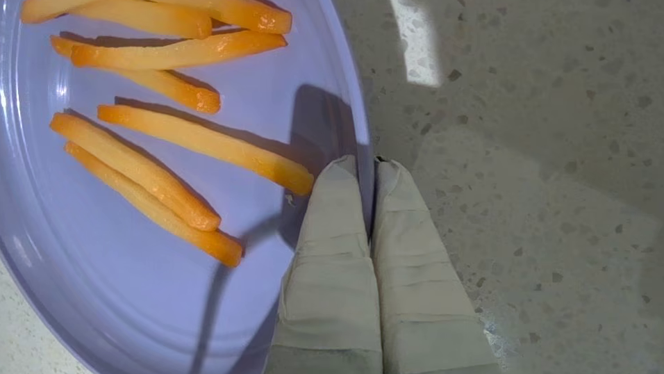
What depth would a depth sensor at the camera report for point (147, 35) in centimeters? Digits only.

16.6

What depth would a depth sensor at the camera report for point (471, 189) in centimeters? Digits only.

15.3

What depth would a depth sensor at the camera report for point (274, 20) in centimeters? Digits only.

14.0

